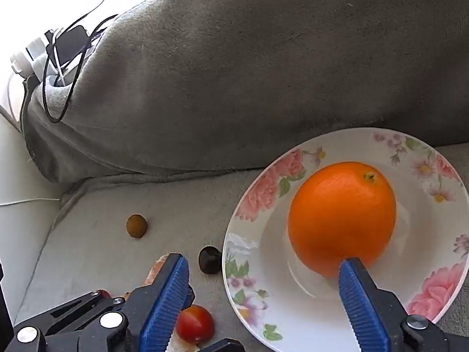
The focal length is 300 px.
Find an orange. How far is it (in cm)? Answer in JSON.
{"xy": [342, 214], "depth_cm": 16.3}
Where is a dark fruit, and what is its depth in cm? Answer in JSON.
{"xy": [208, 256], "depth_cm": 25.0}
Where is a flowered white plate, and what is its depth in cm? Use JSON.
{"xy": [292, 309], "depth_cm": 19.0}
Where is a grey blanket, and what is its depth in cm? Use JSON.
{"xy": [448, 18], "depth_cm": 13.7}
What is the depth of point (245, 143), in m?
0.288
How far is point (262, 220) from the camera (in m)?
0.242
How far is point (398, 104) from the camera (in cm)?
20.8
